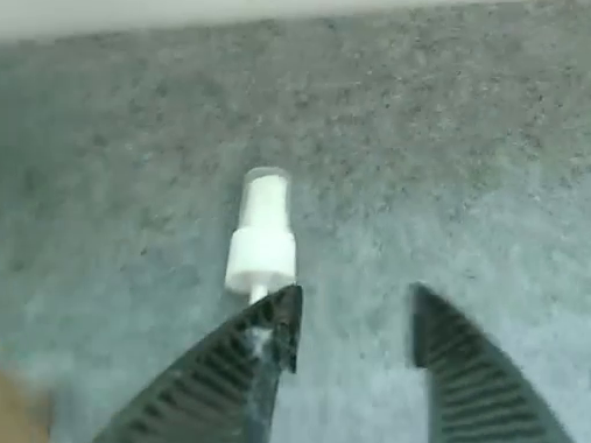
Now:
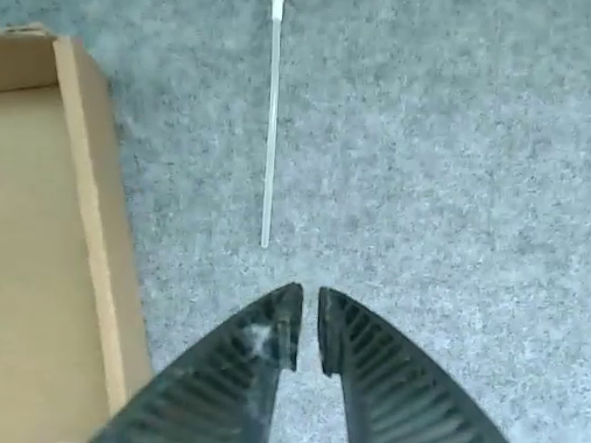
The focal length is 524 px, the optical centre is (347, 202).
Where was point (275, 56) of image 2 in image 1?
hidden
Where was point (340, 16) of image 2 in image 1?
[319, 259]
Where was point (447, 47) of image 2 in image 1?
[446, 269]
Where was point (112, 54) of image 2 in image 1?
[55, 356]
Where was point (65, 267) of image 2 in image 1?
out of view
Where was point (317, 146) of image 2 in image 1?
[315, 424]
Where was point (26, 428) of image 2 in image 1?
out of view
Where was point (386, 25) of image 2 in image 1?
[372, 258]
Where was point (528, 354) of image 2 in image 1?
out of view
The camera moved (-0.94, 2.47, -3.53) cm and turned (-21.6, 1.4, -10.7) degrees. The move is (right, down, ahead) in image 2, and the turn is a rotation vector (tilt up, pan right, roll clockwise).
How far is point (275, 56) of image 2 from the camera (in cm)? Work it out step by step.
Match in image 1: hidden, so can't triangulate
Estimated depth: about 22.2 cm
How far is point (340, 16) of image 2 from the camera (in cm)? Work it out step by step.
Match in image 1: (319, 259)
Lens distortion: small
With the camera's turn undone = (319, 259) rotated by (21.6, -1.4, 10.7) degrees = (314, 51)
Parallax in y = 51 - 16 = 35 px
Pixels from centre = 51 - 202 = -151 px
Depth = (focal length * move down - pixels from centre * move ahead) / parallax = (524 * 2.47 - (-151) * (-3.53)) / 35 = (1294.28 - 533.03) / 35 = 761.25 / 35 = 21.8 cm
